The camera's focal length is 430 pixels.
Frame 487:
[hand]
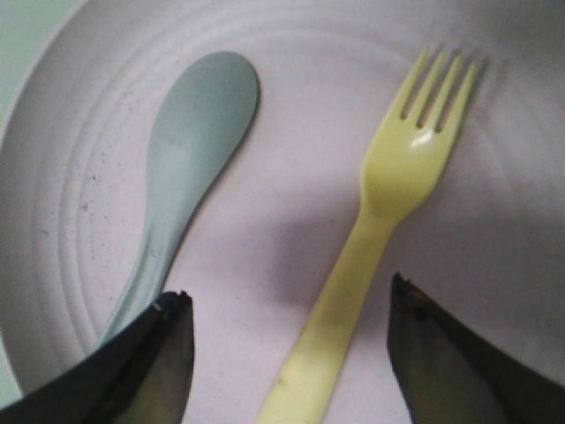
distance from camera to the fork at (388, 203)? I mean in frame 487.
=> 15.3 centimetres
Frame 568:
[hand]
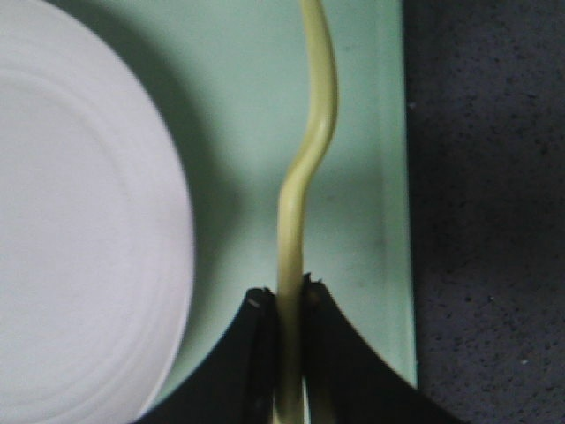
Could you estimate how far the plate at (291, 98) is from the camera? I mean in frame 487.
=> 16.4 centimetres
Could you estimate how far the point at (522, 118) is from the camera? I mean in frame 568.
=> 18.4 centimetres
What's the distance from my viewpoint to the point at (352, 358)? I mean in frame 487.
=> 16.4 centimetres
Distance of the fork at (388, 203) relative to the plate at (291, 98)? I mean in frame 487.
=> 5.3 centimetres
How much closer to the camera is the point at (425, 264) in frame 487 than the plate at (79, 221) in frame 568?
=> 5.1 centimetres
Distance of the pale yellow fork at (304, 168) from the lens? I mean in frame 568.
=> 11.2 centimetres
